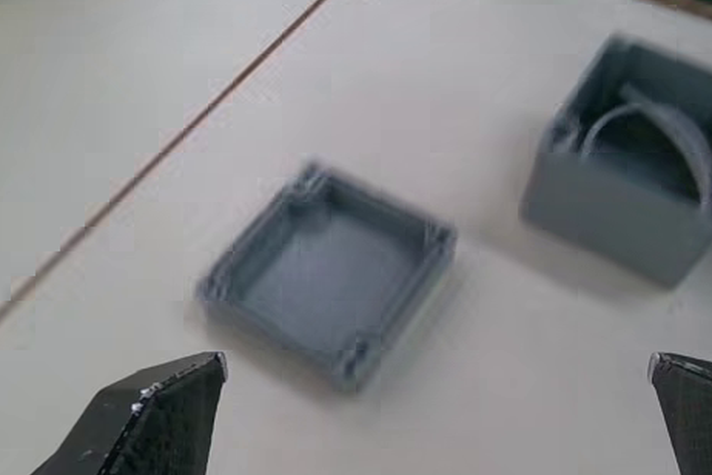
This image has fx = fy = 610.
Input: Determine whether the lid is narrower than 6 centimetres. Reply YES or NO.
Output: NO
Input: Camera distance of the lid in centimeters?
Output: about 23.5 centimetres
